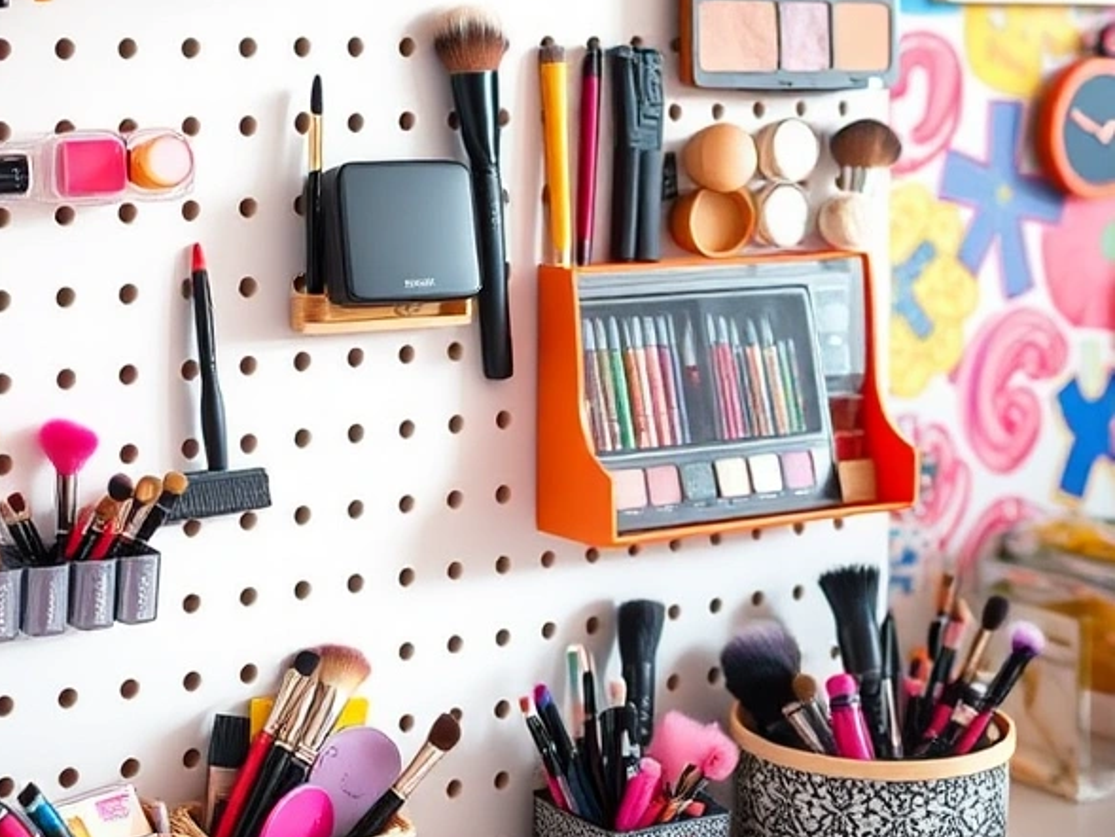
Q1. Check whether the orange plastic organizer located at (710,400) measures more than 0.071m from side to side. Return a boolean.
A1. True

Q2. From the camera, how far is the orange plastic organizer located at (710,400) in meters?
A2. Around 1.43m.

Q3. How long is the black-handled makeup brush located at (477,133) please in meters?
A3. Around 0.15m.

